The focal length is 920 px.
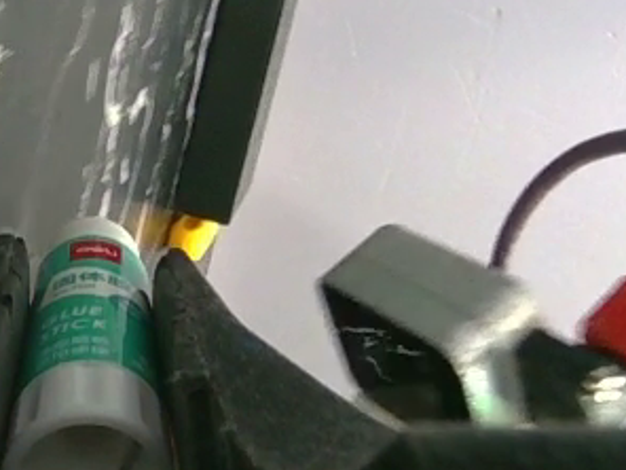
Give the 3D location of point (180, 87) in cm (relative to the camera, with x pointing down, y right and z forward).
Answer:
(-5.5, -4.9, 33.9)

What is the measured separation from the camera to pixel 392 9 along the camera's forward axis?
68.4cm

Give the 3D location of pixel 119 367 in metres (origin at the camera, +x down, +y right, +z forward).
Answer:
(0.016, -0.023, 0.110)

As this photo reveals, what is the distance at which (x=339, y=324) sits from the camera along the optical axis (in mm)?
216

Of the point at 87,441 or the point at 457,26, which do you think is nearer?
the point at 87,441

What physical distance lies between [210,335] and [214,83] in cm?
29.4

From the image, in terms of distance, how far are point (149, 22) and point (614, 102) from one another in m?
0.518

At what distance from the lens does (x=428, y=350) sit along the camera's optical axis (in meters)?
0.194

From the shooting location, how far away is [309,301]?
74.4 cm

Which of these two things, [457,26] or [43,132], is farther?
[457,26]

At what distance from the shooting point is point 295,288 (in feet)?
2.435

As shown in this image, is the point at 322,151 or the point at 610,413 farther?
the point at 322,151

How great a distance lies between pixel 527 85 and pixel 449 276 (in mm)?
521

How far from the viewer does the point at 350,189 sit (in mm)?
719

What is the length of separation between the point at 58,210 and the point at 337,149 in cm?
51.8

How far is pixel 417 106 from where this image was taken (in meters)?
0.701

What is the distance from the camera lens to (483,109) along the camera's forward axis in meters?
0.700

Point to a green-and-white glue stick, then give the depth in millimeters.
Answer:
(87,354), 110 millimeters
